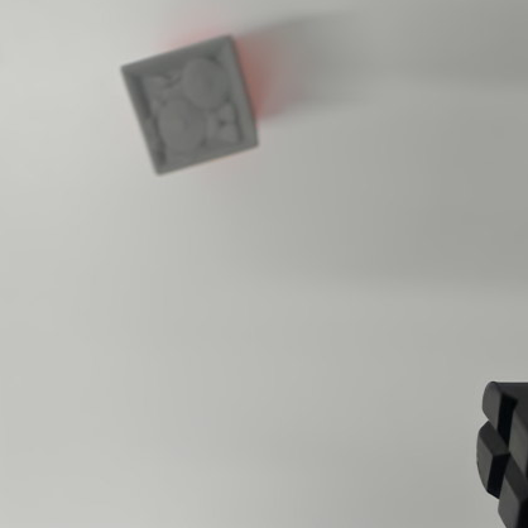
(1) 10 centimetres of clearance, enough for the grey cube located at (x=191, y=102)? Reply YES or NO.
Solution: YES
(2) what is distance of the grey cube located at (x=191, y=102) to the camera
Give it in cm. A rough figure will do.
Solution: Roughly 31 centimetres from the viewpoint.
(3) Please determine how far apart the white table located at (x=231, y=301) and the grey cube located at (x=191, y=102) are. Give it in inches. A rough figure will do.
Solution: approx 7 inches
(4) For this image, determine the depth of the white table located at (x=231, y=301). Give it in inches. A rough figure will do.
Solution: It's about 18 inches away.
